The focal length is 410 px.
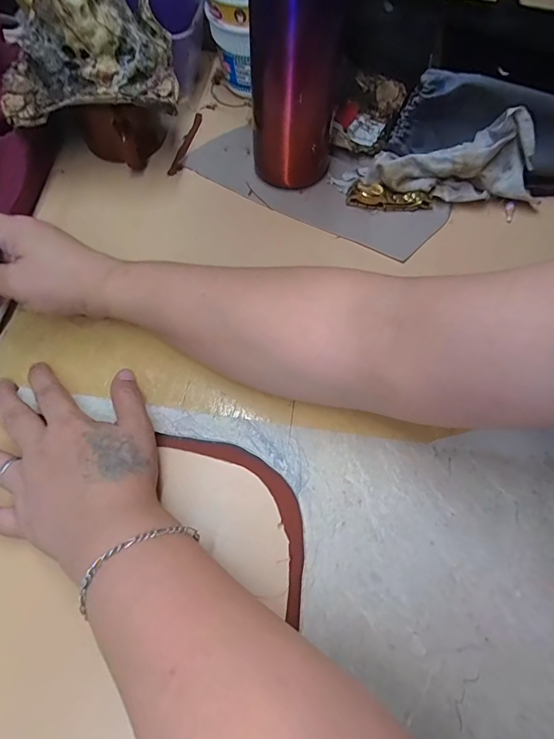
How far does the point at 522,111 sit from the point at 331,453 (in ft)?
1.06

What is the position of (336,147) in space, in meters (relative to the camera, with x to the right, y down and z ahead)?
(0.060, -0.224, 0.413)

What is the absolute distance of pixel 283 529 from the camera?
0.840ft

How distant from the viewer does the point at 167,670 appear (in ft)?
0.51

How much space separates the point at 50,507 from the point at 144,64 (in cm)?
34.8

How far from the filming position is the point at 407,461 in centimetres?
27.6

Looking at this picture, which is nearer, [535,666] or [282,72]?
[535,666]

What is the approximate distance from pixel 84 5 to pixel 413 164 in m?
0.29

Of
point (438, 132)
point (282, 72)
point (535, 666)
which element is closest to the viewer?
point (535, 666)

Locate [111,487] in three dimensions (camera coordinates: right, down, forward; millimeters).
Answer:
(-89, 64, 223)

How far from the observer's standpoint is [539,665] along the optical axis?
0.738 ft

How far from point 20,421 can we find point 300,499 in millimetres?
185

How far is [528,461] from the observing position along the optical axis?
27.7 cm

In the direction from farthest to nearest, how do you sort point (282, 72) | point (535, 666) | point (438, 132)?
point (438, 132), point (282, 72), point (535, 666)

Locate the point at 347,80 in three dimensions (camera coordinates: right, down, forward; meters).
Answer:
(0.069, -0.284, 0.399)

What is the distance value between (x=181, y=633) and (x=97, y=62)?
0.40m

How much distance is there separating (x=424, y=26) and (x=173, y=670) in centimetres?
50.8

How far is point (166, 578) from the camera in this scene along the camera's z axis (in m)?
0.18

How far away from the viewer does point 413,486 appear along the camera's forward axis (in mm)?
268

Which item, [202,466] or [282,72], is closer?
[202,466]

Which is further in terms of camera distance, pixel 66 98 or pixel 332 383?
pixel 66 98

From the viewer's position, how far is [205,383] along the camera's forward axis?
29.8cm

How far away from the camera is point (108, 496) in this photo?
0.22 metres
